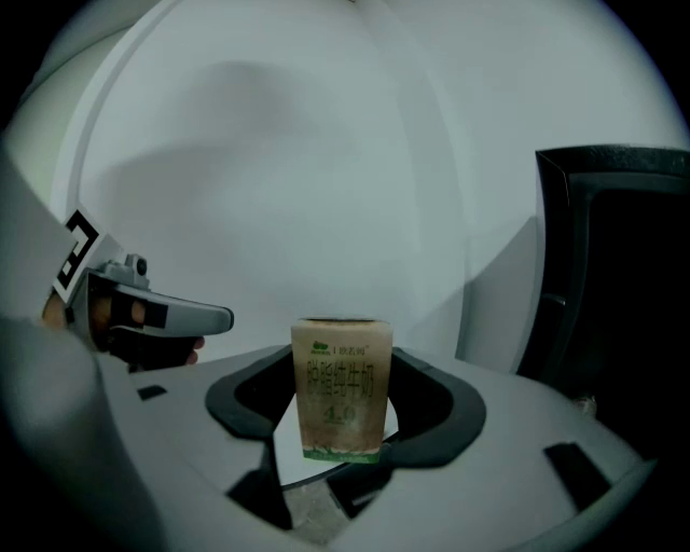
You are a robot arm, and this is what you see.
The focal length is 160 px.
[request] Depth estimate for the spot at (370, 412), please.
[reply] Somewhere near 7.1 cm.
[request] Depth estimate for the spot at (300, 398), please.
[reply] Somewhere near 7.3 cm.
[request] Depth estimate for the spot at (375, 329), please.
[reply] Somewhere near 7.9 cm.
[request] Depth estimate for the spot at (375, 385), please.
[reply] Somewhere near 7.4 cm.
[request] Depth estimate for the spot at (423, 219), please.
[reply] Somewhere near 46.3 cm.
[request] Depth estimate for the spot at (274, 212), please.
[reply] Somewhere near 29.9 cm.
